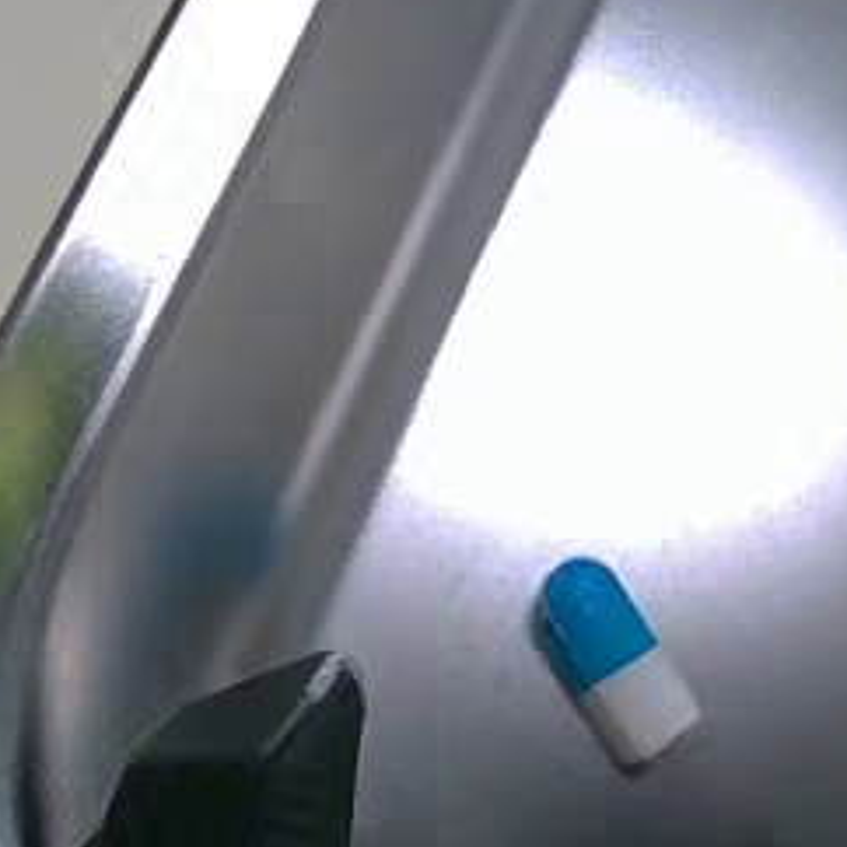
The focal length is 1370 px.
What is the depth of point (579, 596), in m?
0.123
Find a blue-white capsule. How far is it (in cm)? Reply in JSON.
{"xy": [600, 645], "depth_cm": 12.3}
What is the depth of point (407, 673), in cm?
12.3
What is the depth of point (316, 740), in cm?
9.9
